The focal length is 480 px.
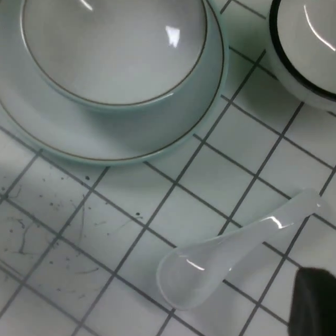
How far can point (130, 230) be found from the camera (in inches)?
13.99

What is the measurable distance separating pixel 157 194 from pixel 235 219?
6.4 cm

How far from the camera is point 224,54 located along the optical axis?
39.1cm

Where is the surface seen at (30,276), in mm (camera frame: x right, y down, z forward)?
(-96, 76, 332)

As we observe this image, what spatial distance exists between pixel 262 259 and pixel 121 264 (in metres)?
0.109

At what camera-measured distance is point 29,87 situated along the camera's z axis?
13.92 inches

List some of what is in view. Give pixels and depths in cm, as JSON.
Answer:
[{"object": "spoon", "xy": [235, 244], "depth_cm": 36.3}]

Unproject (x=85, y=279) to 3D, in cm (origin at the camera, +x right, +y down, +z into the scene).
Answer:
(-5.9, 8.0, 33.9)

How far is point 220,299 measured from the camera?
355mm

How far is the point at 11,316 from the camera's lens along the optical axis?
0.323 meters

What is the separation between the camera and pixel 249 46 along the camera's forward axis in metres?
0.421

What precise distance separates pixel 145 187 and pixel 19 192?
94 mm

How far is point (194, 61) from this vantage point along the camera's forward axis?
0.347m

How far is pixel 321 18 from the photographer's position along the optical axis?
0.400 metres

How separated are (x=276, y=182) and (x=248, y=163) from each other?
27 mm
